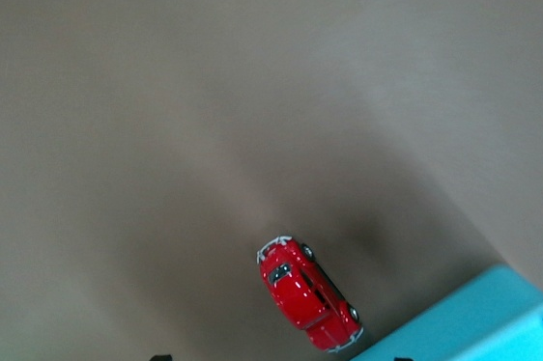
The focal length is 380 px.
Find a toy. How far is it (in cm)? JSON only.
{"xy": [303, 291], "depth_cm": 30.2}
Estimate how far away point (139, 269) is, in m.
0.372
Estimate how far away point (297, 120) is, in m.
0.308
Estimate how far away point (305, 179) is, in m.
0.319
